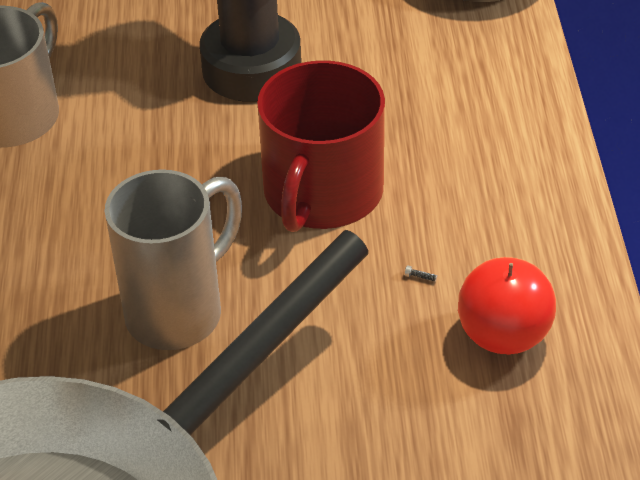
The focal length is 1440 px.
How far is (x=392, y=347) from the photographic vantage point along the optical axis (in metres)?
0.946

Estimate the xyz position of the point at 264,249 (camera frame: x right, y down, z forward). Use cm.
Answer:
(-3.9, 0.7, 101.0)

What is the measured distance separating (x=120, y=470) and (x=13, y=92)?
32.2 centimetres

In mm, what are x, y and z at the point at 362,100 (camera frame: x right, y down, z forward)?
(30, -100, 1032)

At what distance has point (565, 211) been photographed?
1.029 metres

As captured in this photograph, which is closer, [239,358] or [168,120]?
[239,358]

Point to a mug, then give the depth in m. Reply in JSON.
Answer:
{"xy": [174, 267], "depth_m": 0.894}

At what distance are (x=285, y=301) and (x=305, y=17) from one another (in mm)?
374

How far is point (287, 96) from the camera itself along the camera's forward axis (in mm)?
1034

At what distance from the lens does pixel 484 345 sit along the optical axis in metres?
0.920

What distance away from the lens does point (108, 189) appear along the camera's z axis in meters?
1.056

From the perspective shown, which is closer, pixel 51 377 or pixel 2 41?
pixel 51 377

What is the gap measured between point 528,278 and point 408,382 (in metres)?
0.102

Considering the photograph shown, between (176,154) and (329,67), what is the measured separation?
0.458 ft

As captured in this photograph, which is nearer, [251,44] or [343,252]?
[343,252]

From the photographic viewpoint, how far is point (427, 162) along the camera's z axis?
1068mm

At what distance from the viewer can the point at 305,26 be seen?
1184mm

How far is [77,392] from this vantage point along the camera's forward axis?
876 mm
